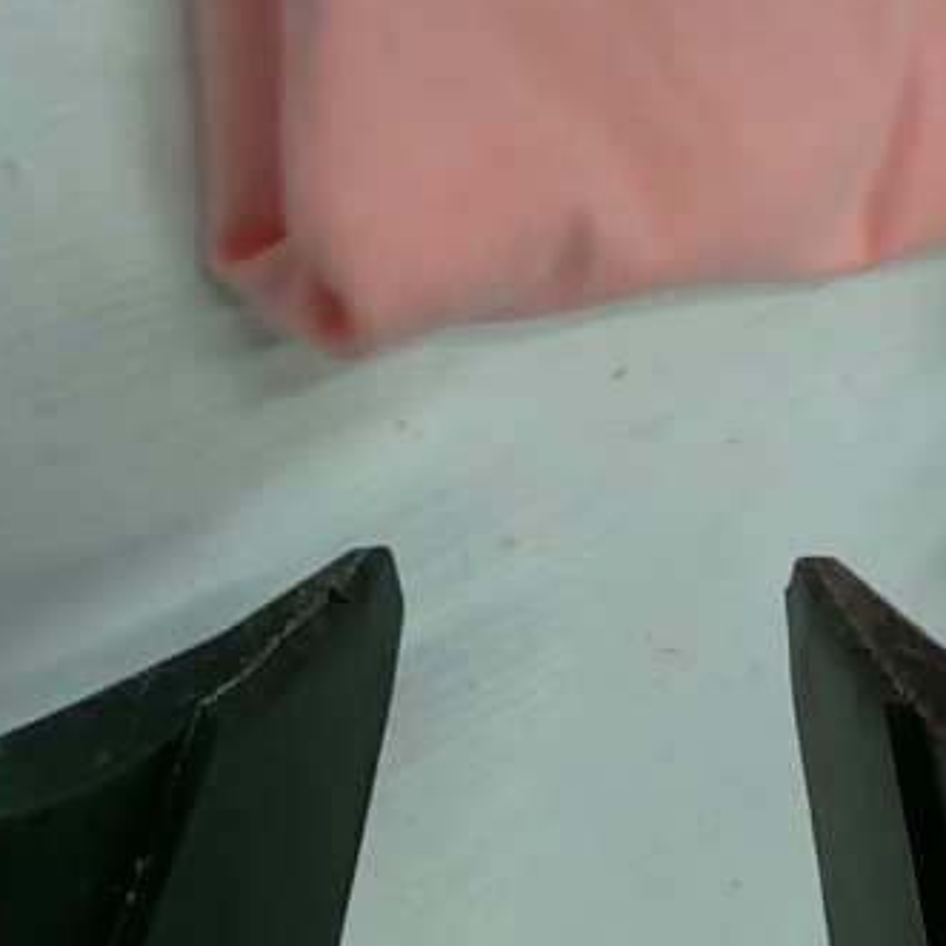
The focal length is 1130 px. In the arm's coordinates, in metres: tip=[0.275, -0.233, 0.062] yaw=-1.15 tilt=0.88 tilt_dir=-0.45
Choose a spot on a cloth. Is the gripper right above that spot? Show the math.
Cloth: at (573, 30)
Going straight down, the gripper lands at: (390, 476)
Gap right in the image ≈ 0.022 m
Gap up in the image ≈ 0.068 m
Image right, in the arm's axes = (cos(yaw), sin(yaw)) = (cos(-1.15), sin(-1.15)) = (0.408, -0.913)
Image up, in the arm's axes = (-sin(yaw), cos(yaw)) = (0.913, 0.408)
Move = gap right × image right + gap up × image up = 0.022 × (0.408, -0.913) + 0.068 × (0.913, 0.408) = (0.071, 0.008) m
Goal = tip + move = (0.275, -0.233) + (0.071, 0.008) = (0.346, -0.225) m
Length of the move = √(0.071² + 0.008²) = 0.071 m
Lined up (within 0.02 m)? 0.071 ≥ 0.02, so no
